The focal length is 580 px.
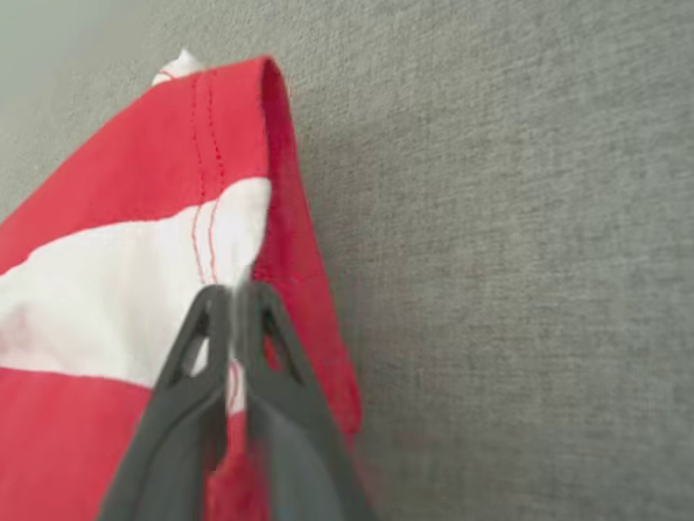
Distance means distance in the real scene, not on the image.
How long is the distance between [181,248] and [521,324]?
0.253 feet

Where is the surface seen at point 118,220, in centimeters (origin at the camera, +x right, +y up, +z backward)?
(-6.0, 1.1, -14.4)

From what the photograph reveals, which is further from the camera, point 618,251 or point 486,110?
point 486,110

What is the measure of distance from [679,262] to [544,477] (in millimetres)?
48

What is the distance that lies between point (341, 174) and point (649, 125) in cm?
7.8

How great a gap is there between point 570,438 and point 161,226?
0.099 m

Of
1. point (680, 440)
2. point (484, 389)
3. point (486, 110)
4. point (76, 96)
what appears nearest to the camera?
point (680, 440)

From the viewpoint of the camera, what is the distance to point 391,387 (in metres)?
0.147

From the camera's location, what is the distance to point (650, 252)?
12.6 centimetres

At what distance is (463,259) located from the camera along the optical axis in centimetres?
14.7

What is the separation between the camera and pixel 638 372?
12.0 cm

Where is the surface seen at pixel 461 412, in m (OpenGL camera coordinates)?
(0.024, -0.033, -0.135)

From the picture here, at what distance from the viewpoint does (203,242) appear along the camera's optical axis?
0.129m

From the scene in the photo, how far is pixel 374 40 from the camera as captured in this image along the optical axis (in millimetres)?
191

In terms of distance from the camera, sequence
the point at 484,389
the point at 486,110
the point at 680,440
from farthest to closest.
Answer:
the point at 486,110, the point at 484,389, the point at 680,440

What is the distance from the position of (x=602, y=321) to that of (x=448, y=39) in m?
0.090

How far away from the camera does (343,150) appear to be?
7.18 inches

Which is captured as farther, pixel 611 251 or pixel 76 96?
pixel 76 96

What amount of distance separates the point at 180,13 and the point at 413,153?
0.653 feet

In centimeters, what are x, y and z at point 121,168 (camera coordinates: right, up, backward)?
(-6.1, 2.5, -15.0)

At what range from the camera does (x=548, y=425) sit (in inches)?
4.93

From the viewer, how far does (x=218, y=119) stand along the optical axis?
141mm
